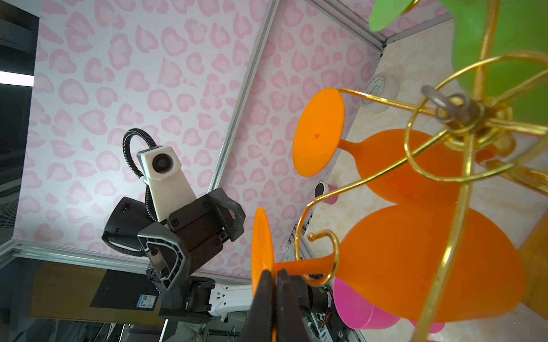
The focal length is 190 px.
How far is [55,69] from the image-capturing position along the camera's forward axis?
21.16 inches

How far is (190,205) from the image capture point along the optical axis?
0.774 ft

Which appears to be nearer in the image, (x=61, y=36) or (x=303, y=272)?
(x=303, y=272)

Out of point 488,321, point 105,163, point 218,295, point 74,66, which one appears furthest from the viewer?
point 105,163

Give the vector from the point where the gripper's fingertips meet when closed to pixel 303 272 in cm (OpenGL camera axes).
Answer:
(1.8, -0.1, -1.0)

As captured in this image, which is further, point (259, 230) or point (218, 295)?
point (218, 295)

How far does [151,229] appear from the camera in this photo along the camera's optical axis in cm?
19.3

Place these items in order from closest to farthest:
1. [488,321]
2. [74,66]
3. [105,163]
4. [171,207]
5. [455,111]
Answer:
[455,111] → [171,207] → [488,321] → [74,66] → [105,163]

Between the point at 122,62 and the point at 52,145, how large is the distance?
1.050 ft

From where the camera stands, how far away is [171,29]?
56.7cm

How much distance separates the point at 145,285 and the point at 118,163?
1.746ft

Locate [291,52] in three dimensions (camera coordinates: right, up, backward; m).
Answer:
(0.065, 0.384, -0.655)

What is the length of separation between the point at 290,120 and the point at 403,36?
16.54 inches

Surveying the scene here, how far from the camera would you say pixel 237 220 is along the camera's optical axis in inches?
8.16

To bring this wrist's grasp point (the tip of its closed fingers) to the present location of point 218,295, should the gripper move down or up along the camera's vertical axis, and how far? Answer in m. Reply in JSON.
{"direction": "down", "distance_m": 0.258}

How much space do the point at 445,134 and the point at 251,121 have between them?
2.089ft

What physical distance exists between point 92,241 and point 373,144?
926 mm

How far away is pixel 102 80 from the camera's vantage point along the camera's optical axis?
568mm

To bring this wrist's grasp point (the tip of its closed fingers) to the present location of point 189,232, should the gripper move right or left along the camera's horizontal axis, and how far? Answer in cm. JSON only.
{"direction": "left", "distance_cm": 9.9}

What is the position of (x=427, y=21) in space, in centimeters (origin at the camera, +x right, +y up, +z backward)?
(43.1, 39.3, -53.3)

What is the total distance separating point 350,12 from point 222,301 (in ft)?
2.966

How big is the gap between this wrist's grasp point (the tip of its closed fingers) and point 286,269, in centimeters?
1.0

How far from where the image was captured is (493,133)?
82mm

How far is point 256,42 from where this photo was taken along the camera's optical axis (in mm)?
606

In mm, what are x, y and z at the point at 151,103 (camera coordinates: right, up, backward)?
(-387, 205, -611)

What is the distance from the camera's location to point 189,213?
23.3cm

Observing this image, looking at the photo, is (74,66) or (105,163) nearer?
(74,66)
